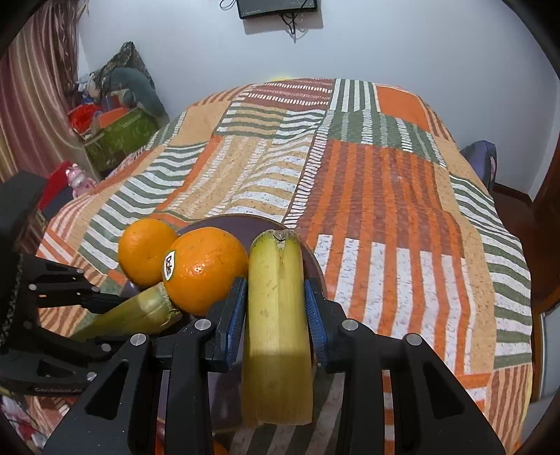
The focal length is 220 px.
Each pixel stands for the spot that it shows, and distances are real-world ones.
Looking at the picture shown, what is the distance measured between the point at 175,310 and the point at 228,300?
7.8 centimetres

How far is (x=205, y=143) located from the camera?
14.24 inches

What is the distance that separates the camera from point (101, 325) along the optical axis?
114mm

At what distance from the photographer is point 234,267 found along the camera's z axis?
14.1cm

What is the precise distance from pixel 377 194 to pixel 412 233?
61 millimetres

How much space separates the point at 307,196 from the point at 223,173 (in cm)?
14.7

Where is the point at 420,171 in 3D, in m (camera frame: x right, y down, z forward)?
(0.204, -0.084, 0.241)

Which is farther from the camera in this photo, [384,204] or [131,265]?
[384,204]

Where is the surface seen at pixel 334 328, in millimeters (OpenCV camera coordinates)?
(24, 38, 78)

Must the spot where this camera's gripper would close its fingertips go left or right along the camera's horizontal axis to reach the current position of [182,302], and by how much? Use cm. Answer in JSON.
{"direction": "left", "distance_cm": 6.2}

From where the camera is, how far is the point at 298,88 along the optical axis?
41.9 centimetres

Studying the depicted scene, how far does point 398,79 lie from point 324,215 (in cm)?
113.9

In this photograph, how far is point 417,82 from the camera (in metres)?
0.741

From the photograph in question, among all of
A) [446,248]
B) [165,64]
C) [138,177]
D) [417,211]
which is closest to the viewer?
[446,248]

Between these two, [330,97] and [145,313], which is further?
[330,97]

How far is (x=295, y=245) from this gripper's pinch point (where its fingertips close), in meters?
0.031

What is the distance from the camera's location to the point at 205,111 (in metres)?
0.408

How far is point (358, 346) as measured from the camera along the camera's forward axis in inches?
2.55

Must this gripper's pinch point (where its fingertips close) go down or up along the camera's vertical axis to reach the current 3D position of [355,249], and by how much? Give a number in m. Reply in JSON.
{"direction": "up", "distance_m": 0.022}

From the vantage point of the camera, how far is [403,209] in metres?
0.188

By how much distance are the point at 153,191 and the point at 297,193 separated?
24.8 centimetres

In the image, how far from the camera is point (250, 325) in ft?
0.319

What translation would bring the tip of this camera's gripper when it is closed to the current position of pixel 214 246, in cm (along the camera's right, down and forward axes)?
(-4.0, -2.7, 1.0)

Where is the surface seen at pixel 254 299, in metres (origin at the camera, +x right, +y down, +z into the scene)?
(-0.009, 0.033, 0.103)

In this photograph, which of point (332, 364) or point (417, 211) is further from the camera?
point (417, 211)

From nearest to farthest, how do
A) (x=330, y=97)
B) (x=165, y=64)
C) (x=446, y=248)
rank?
1. (x=446, y=248)
2. (x=330, y=97)
3. (x=165, y=64)

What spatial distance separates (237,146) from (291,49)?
95.3cm
